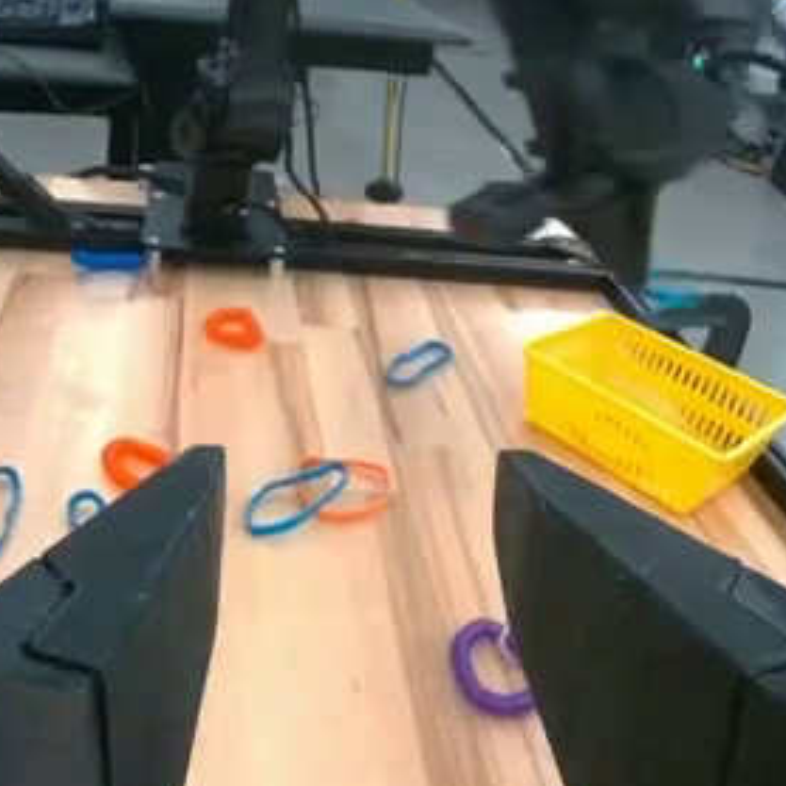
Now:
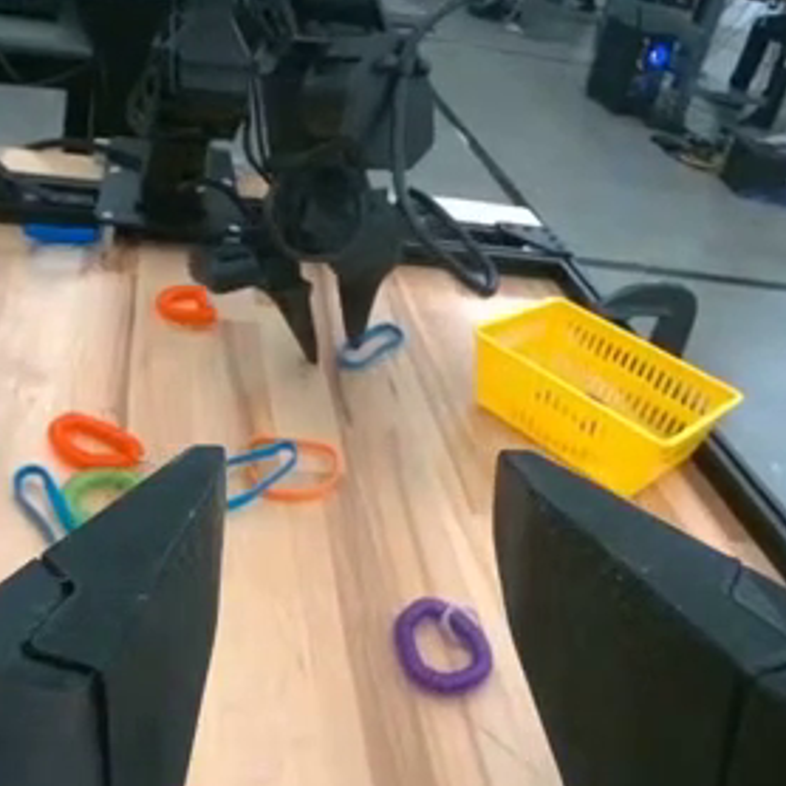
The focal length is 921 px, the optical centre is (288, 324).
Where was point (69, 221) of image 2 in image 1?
[116, 248]
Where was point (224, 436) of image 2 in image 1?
[274, 458]
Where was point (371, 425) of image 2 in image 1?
[421, 444]
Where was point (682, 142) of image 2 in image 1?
[730, 146]
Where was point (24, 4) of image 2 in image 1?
[67, 35]
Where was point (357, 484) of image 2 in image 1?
[409, 504]
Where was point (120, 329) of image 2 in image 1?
[168, 353]
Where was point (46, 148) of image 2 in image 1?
[91, 176]
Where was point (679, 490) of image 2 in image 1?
[739, 504]
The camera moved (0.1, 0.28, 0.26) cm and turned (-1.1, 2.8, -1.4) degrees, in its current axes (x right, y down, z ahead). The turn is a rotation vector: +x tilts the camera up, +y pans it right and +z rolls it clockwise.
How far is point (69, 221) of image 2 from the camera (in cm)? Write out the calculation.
In image 1: (116, 248)
Lens distortion: small
Without the rotation = (116, 248) rotated by (1.1, -2.8, 1.4) degrees = (71, 224)
Disparity in y = 224 - 221 = 3 px, too small to triangulate
Depth: about 77.1 cm
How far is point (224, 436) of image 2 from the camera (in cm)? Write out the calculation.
In image 1: (274, 458)
Lens distortion: small
Without the rotation = (274, 458) rotated by (1.1, -2.8, 1.4) degrees = (226, 439)
Disparity in y = 439 - 436 = 3 px, too small to triangulate
Depth: about 56.6 cm
